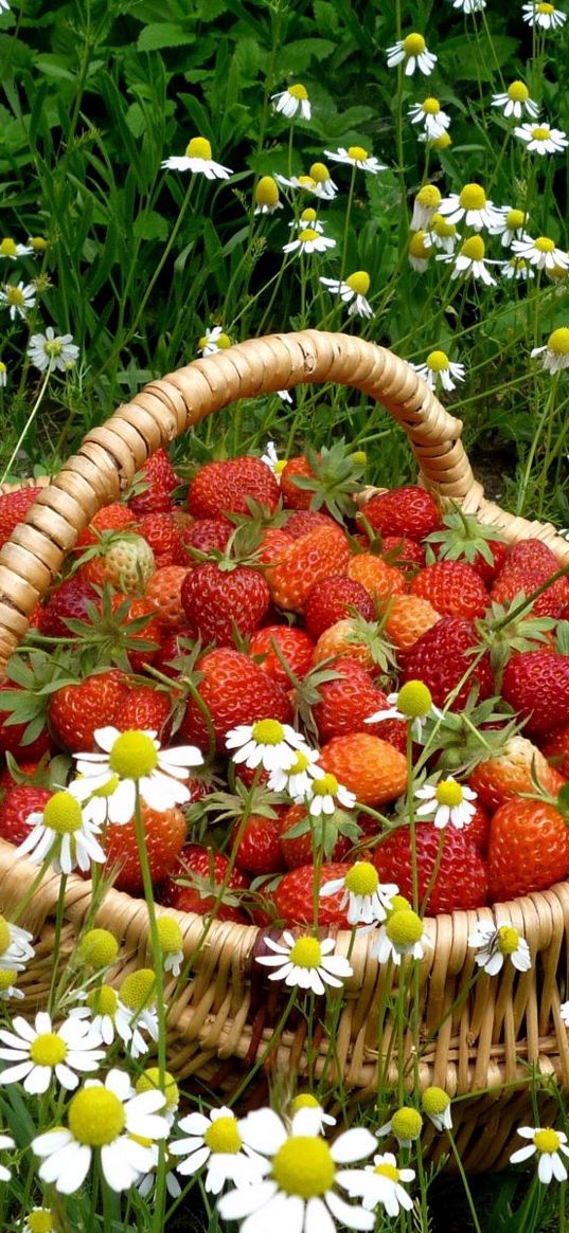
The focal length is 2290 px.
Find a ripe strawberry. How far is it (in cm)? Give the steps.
Pixel: (450, 872)
Endpoints: (379, 844), (486, 889)
Size in pixels = √((486 − 379)² + (889 − 844)²) = 116 px
Physical size ≈ 3.2 cm
Depth = focal length × physical size / size in pixels = 2290 × 3.2 / 116 = 63.2 cm
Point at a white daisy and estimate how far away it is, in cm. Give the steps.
Pixel: (103, 1136)
Endpoints: (41, 1179), (163, 1093)
Size in pixels = √((163 − 41)² + (1179 − 1093)²) = 149 px
Physical size ≈ 2.6 cm
Depth = focal length × physical size / size in pixels = 2290 × 2.6 / 149 = 40.0 cm
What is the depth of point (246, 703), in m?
0.669
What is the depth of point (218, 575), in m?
0.706
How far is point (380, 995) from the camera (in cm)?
58.4
